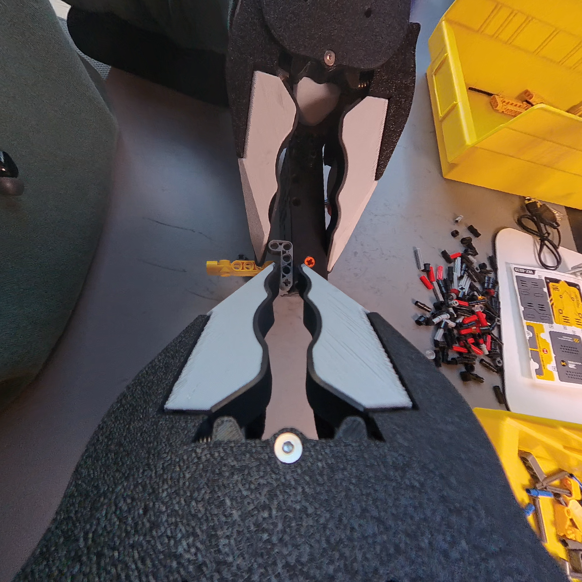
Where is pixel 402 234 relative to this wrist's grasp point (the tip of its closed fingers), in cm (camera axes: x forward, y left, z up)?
(11.1, -12.0, 4.7)

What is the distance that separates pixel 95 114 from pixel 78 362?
182 millimetres

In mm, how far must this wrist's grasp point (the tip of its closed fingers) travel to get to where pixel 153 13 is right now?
246

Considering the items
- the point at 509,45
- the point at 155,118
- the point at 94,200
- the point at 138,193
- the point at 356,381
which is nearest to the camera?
the point at 356,381

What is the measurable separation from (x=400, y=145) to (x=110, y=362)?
0.372m

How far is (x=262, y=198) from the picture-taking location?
0.144 metres

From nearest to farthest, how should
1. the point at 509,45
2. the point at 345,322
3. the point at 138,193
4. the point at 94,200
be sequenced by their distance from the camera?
the point at 345,322 → the point at 94,200 → the point at 138,193 → the point at 509,45

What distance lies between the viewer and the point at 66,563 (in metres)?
0.038

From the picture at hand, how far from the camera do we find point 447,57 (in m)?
0.287

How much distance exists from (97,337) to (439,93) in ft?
1.437

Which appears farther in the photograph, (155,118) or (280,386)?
(155,118)

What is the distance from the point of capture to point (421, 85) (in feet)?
1.124

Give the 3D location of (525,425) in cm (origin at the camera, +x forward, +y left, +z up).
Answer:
(17.2, -16.5, -9.4)

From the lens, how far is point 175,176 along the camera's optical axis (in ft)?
0.723

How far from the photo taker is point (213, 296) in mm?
200

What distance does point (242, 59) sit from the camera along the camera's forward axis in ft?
0.393

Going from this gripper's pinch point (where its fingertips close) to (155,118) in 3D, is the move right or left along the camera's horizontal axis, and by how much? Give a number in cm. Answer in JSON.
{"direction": "left", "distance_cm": 12.8}

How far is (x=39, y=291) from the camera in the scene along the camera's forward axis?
0.479 feet

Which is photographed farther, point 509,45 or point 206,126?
point 509,45

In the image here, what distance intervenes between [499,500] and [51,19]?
0.992 ft

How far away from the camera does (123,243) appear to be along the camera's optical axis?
0.639 feet

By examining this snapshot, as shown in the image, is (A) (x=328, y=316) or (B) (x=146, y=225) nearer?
(A) (x=328, y=316)

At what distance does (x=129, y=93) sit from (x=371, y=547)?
0.342 meters

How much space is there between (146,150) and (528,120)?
34.2 cm

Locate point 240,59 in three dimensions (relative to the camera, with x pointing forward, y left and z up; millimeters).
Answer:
(120, 25, 114)

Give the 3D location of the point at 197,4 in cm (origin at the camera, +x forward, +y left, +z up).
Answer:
(18.1, 6.9, 21.2)

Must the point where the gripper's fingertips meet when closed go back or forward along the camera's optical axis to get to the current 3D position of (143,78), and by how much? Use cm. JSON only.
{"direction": "forward", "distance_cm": 8.6}
